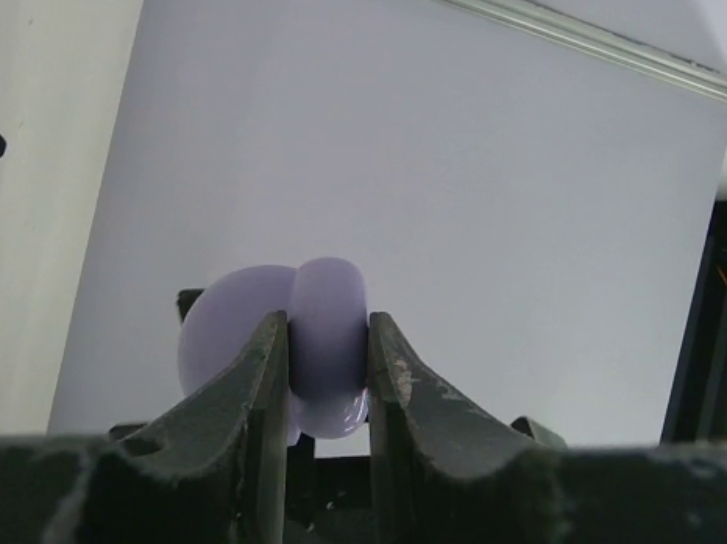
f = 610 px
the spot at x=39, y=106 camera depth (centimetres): 36
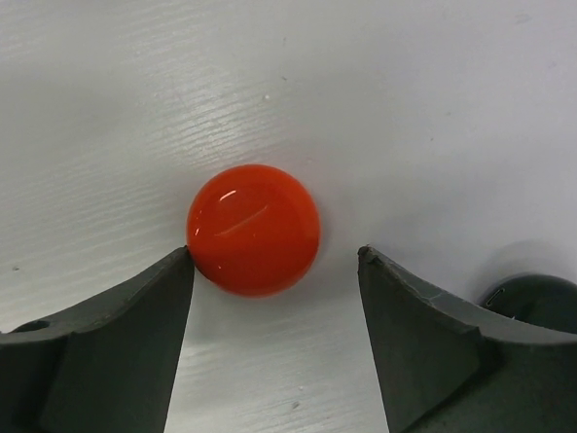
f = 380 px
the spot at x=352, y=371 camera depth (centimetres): 16
